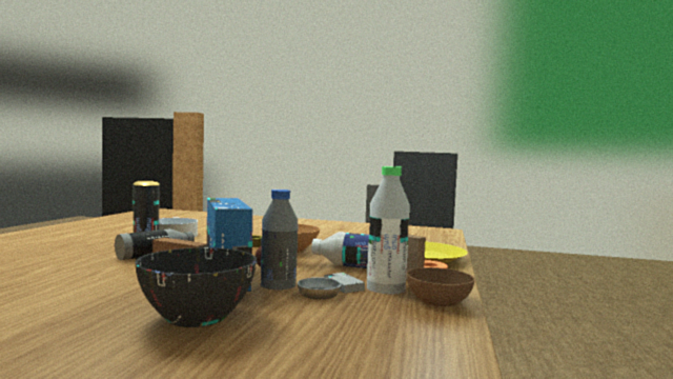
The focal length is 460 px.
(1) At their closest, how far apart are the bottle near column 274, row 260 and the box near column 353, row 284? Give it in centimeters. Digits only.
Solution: 4.7
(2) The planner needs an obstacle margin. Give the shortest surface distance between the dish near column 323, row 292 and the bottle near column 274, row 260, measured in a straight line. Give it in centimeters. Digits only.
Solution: 1.8
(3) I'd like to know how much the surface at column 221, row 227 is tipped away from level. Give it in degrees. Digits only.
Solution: 90
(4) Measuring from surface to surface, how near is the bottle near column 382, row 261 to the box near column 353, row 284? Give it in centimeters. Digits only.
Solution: 0.9
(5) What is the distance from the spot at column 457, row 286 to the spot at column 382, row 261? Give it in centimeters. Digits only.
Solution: 12.3
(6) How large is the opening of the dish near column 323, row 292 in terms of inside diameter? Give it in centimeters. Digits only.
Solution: 6.2
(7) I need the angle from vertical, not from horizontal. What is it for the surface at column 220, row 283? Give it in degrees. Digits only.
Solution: 10
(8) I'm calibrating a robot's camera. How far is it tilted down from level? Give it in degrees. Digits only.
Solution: 4
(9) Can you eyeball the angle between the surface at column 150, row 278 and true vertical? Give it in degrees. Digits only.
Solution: 7
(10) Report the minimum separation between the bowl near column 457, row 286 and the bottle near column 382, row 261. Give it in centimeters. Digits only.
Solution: 1.0
